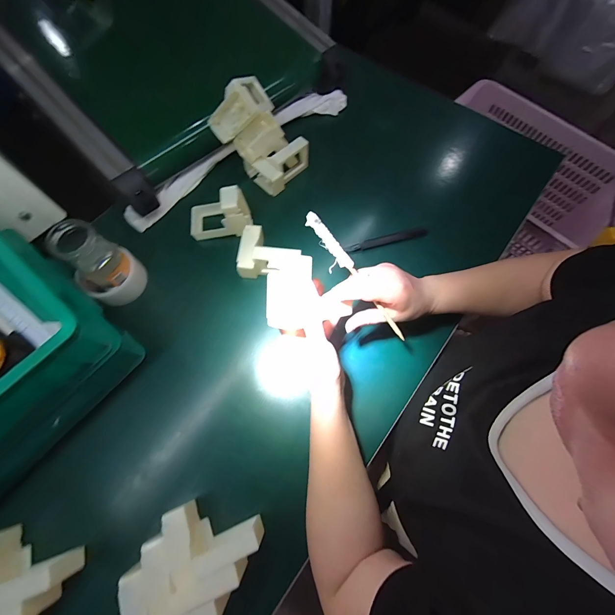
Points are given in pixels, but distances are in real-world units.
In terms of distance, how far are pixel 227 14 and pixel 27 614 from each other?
1057mm

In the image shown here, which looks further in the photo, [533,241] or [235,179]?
[533,241]

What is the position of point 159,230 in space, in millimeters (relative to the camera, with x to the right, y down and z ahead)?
(-275, -143, 534)

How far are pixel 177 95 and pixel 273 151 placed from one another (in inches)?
25.82

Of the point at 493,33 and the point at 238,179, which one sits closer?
the point at 238,179

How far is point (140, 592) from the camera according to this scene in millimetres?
303

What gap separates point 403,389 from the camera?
41.9 centimetres

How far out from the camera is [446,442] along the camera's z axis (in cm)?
28.9

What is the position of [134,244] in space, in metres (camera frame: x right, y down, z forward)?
(-0.311, -0.113, 0.517)

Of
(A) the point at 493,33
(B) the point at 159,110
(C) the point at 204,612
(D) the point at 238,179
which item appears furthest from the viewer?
(A) the point at 493,33

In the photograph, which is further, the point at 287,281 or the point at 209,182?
the point at 209,182

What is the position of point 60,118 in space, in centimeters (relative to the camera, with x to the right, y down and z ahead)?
(-38.0, -29.0, 44.2)

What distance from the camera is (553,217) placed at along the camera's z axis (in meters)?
0.96

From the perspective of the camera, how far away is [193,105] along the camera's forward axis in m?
0.92

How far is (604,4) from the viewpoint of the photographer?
38.24 inches

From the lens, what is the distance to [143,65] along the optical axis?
2.763 ft

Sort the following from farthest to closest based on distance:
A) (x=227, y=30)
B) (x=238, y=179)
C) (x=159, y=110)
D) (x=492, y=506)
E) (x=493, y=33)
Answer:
(x=493, y=33), (x=159, y=110), (x=227, y=30), (x=238, y=179), (x=492, y=506)

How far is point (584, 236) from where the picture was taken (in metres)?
0.95

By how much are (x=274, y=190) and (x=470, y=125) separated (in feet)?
1.50

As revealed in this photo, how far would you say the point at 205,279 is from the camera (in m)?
0.58

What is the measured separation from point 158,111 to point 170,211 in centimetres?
67.3

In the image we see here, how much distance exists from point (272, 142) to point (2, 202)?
39.6cm

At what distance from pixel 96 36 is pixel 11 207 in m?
0.73
